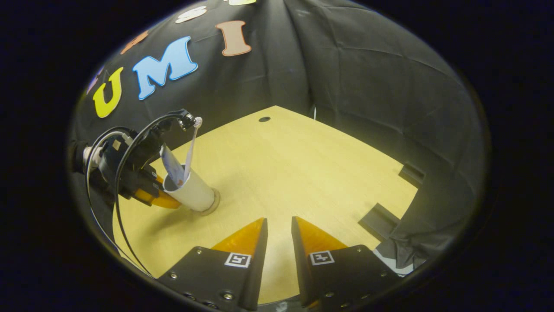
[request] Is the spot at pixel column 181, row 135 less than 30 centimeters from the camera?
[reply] Nope
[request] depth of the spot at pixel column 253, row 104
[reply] Its depth is about 72.6 centimeters.
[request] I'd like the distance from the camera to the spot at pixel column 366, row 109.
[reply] Its depth is about 46.3 centimeters.
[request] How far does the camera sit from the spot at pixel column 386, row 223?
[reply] I'd say 16.6 centimeters.
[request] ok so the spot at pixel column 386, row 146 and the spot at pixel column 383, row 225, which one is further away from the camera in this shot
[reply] The spot at pixel column 386, row 146.
